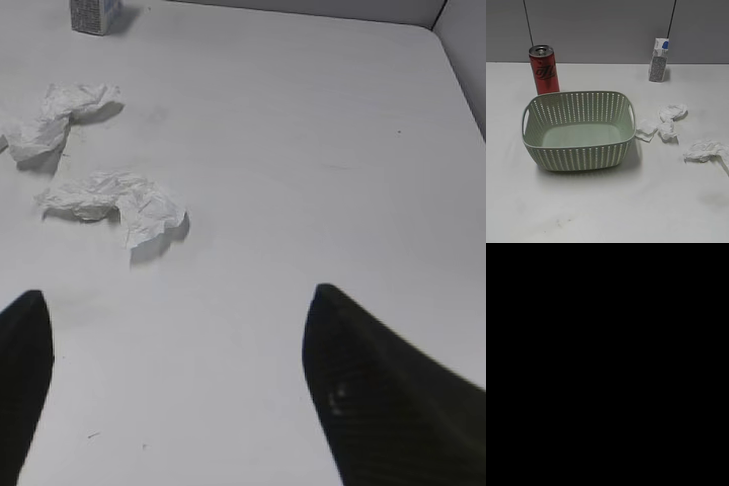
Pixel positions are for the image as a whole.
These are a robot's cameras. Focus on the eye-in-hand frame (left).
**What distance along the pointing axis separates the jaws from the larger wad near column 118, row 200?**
10.6 inches

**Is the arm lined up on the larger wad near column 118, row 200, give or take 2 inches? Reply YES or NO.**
NO

